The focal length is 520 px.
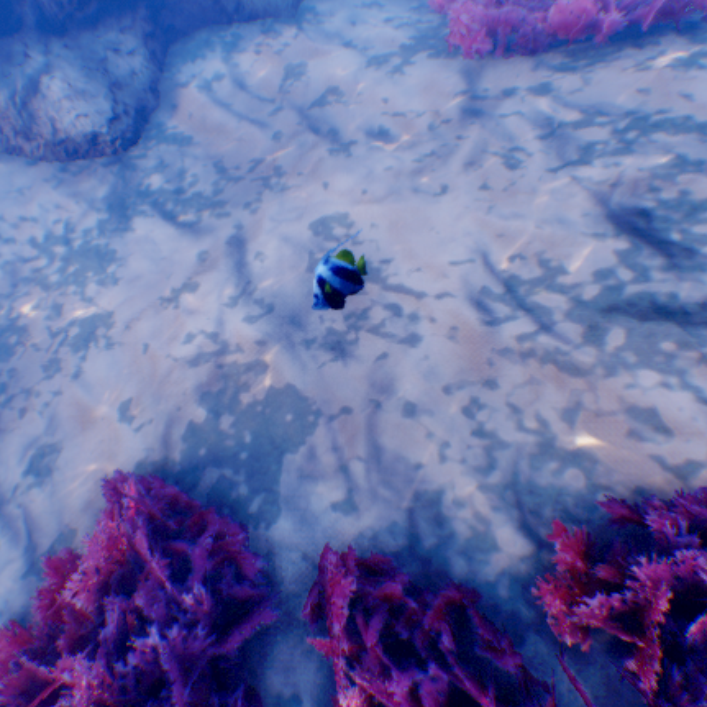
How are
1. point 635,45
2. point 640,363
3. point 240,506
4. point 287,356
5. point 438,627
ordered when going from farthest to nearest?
point 635,45
point 287,356
point 240,506
point 640,363
point 438,627

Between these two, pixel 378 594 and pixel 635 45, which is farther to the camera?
pixel 635 45

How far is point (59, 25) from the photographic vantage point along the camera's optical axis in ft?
20.5

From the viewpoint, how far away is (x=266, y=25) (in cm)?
713

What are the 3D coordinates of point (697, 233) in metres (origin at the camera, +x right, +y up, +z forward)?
(2.29, 0.81, 3.66)

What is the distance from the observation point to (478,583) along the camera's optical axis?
289 centimetres

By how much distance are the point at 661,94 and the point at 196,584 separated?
5166 millimetres

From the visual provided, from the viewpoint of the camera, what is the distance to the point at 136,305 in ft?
16.3

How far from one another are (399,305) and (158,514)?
2234 mm

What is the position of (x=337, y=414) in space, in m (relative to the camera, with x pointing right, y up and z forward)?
(-0.13, -0.42, 3.69)

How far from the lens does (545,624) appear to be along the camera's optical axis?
2.71 m

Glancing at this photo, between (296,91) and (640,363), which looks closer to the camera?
(640,363)

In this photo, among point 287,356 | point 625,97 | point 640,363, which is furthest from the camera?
point 625,97

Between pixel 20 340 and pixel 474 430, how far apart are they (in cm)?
464

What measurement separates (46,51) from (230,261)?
4107 millimetres

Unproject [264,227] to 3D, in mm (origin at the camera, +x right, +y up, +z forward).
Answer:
(-885, 1245, 5055)

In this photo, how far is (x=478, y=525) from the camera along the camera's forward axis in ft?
9.98

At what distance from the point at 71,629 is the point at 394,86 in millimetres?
5741

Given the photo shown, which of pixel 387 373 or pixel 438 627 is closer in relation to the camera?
pixel 438 627

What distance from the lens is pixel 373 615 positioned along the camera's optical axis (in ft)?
9.04

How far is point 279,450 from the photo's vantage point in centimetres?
366

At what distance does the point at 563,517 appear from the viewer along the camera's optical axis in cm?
295

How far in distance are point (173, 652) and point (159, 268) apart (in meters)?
3.66
